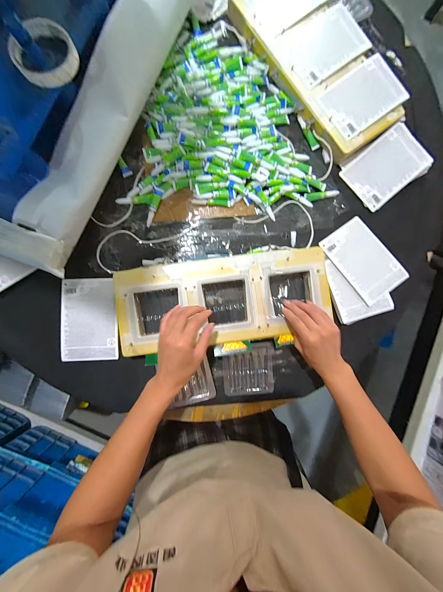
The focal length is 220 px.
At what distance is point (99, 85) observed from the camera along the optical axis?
0.38 m

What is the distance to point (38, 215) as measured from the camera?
384 millimetres

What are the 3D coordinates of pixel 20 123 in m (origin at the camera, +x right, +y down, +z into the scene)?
(-0.304, -0.260, 0.339)

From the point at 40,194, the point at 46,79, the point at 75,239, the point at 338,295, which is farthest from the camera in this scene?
the point at 338,295

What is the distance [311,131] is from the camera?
1.618 ft

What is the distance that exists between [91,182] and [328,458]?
4.933 feet

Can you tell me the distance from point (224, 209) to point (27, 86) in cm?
36.1

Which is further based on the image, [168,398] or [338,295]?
[338,295]

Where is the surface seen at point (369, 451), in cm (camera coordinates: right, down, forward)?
(22.5, 23.6, 34.0)

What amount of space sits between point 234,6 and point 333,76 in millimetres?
257

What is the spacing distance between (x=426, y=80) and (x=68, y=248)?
2.888 ft

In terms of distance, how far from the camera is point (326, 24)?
0.47 meters

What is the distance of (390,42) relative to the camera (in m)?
0.53

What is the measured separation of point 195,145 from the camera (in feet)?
1.51

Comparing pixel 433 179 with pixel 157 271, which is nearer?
pixel 157 271

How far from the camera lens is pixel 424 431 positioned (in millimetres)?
497

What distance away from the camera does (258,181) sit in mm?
469

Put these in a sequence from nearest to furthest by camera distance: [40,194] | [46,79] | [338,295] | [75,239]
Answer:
1. [46,79]
2. [40,194]
3. [75,239]
4. [338,295]

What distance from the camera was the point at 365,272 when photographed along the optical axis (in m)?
0.48

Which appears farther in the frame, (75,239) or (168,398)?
(75,239)

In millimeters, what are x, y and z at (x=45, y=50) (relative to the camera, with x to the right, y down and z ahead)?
(-262, -363, 332)

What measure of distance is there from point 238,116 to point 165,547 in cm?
66.4

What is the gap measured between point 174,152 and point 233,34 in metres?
0.33
